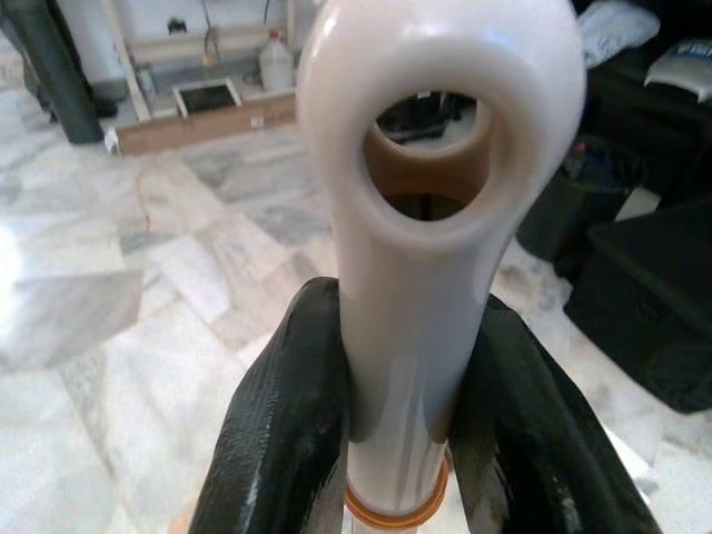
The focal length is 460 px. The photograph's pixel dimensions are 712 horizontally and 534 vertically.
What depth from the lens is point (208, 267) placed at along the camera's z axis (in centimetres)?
119.9

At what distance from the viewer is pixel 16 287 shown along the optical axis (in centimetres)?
114.2

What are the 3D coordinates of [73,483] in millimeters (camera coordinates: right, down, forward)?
(-512, 390, 804)

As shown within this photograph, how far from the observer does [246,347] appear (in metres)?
1.01

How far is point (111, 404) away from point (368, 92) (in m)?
1.03

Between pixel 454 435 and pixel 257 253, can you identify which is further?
pixel 257 253

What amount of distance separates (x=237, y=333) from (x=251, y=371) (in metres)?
1.02

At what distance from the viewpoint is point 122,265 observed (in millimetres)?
1202

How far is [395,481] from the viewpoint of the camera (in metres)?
0.09

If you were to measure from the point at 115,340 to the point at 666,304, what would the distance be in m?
1.15

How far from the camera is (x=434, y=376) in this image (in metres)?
0.07

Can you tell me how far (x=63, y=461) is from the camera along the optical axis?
0.83 meters

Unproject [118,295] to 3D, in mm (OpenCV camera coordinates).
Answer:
(-606, 76, 1125)

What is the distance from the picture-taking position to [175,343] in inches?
40.16

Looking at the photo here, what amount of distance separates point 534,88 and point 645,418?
1061 millimetres

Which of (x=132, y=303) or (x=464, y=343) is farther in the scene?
(x=132, y=303)

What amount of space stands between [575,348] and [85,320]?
1145mm

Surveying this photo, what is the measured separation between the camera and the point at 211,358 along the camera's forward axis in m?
0.99

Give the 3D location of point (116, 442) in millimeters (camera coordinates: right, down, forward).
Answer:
(-466, 338, 857)

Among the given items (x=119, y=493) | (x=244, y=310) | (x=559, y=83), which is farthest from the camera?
(x=244, y=310)

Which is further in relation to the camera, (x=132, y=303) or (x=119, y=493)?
(x=132, y=303)

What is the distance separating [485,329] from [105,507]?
934mm

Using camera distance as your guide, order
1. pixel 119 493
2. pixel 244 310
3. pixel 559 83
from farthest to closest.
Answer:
pixel 244 310 → pixel 119 493 → pixel 559 83
